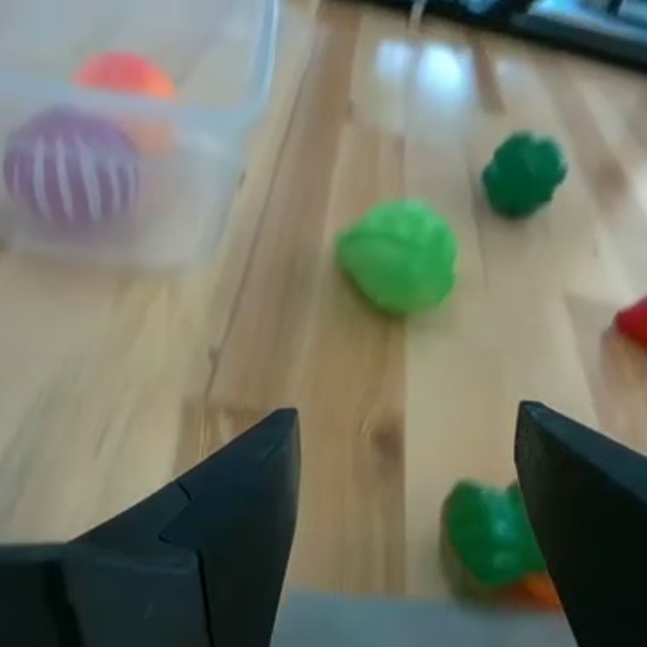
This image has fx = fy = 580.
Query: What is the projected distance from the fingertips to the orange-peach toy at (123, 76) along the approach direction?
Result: Roughly 214 mm.
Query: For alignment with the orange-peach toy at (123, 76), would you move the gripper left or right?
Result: Left.
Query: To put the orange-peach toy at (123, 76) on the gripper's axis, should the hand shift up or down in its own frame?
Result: Up.
